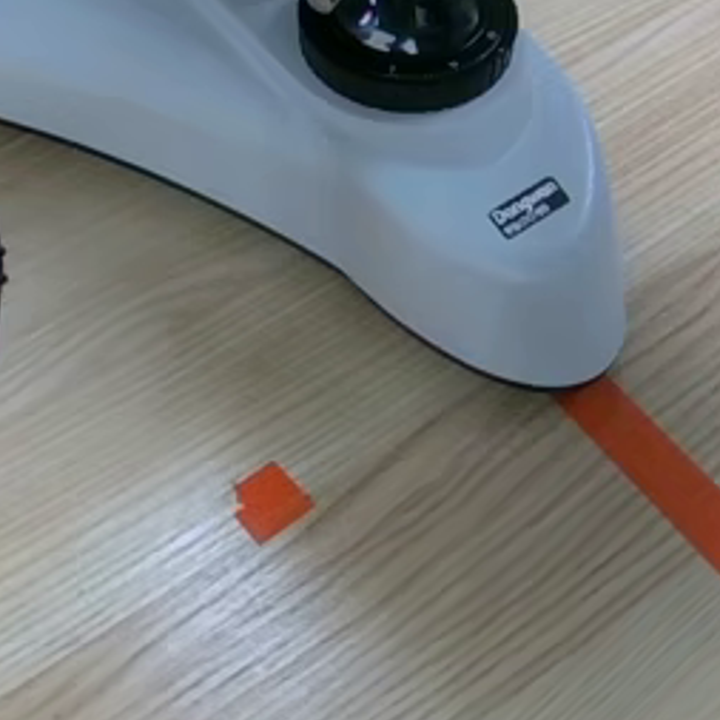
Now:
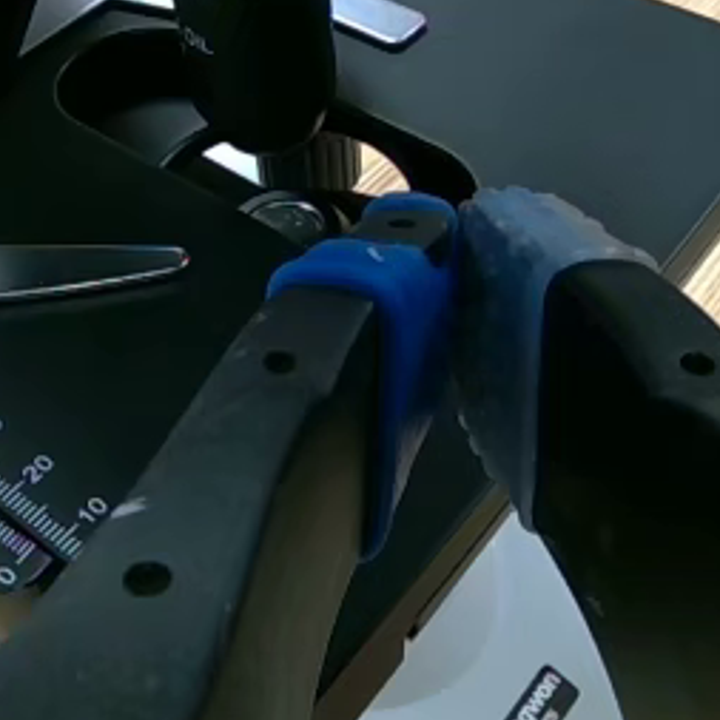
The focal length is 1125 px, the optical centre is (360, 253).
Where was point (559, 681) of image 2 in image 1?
[556, 189]
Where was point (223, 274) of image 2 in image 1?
out of view
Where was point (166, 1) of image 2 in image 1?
out of view
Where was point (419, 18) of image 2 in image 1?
out of view
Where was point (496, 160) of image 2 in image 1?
out of view
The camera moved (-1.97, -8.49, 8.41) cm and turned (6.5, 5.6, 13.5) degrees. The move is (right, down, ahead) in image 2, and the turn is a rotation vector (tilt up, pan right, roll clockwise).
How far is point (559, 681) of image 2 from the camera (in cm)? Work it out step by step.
Same point in image 1: (556, 189)
Lens distortion: small
Without the rotation = (556, 189) rotated by (-6.5, -5.6, -13.5) degrees = (440, 285)
Shift in y = 285 - 681 = -396 px
Pixels from centre = 285 - 253 = 32 px
Depth = (focal length × move down - pixels from centre × move ahead) / shift = (1125 × (-8.49) - 32 × 8.41) / (-396) = (-9551.25 - 269.12) / (-396) = -9820.37 / (-396) = 24.8 cm
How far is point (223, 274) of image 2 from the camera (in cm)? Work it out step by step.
Same point in image 1: out of view, so can't triangulate
Estimated depth ≈ 15.7 cm
